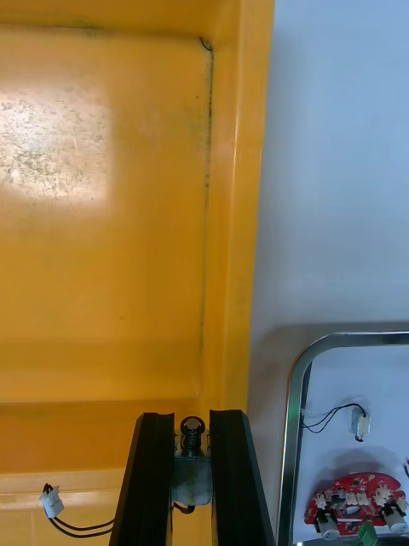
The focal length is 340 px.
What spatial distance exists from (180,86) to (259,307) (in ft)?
0.562

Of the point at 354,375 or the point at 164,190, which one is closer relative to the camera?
the point at 164,190

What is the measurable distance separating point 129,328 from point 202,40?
0.209 metres

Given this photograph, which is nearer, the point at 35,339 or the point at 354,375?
the point at 35,339

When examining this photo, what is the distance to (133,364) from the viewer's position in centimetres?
26.6

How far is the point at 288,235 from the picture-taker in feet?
0.839

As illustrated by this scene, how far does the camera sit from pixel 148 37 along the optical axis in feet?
0.710

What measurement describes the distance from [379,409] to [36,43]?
0.389 m

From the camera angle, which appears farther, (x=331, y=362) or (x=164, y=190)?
(x=331, y=362)

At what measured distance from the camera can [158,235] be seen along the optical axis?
246mm

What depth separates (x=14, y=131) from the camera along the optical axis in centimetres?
22.2

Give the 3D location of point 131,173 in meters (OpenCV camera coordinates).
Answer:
(-0.045, -0.064, 0.235)

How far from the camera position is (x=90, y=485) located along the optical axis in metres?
0.211

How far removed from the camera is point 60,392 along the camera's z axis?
0.874 feet

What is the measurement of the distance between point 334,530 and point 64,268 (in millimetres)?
323

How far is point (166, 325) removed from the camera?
0.858 feet

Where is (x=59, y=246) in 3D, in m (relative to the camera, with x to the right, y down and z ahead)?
(-0.099, -0.013, 0.242)
